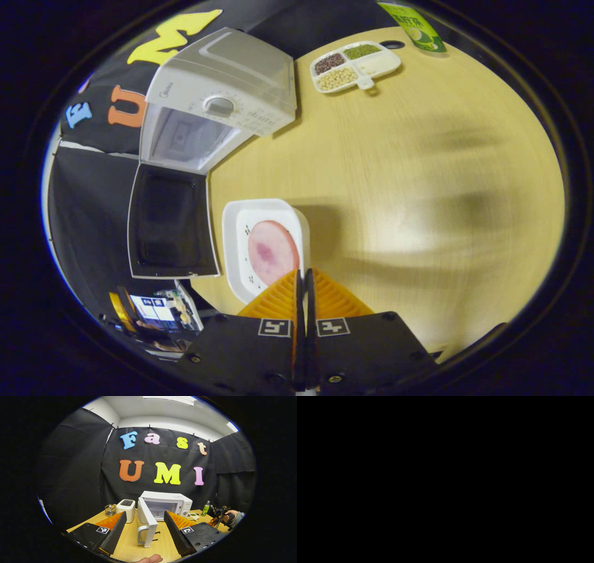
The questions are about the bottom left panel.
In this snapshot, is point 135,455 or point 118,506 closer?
point 118,506

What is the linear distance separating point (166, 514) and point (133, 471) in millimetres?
804

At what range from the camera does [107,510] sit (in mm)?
501

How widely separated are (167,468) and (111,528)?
907 millimetres

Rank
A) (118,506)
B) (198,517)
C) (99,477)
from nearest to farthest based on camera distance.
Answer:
(118,506) < (198,517) < (99,477)

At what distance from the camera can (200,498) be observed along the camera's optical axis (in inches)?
32.43

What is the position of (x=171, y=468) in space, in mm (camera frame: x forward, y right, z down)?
(890, 300, -171)

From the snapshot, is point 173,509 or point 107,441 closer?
point 173,509

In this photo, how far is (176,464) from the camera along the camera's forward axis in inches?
35.05

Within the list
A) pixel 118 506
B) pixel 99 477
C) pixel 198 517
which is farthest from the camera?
pixel 99 477

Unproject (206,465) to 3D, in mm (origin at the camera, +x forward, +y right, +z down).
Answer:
(822, 880, -248)

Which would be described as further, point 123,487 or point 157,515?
point 123,487

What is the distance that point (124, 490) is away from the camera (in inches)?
33.66

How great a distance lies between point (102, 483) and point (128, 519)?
64.7 centimetres

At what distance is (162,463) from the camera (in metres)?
0.899

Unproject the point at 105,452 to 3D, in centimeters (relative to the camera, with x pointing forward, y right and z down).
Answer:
(82.4, -57.1, -43.0)

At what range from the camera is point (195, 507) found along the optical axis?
2.700ft

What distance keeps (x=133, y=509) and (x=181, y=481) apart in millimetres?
679

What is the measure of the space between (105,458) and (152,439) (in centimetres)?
70.5

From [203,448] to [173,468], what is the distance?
724mm

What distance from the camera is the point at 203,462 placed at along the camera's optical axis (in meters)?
0.829

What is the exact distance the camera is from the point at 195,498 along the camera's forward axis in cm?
83.3

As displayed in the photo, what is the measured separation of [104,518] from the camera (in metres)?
0.444
